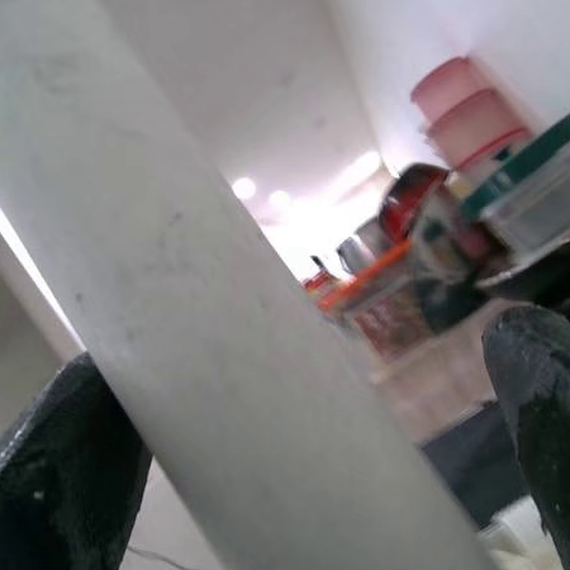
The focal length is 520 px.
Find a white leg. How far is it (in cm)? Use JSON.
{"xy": [186, 312], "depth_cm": 6.5}
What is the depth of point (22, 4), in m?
0.070
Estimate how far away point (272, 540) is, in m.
0.063
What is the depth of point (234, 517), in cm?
6.5
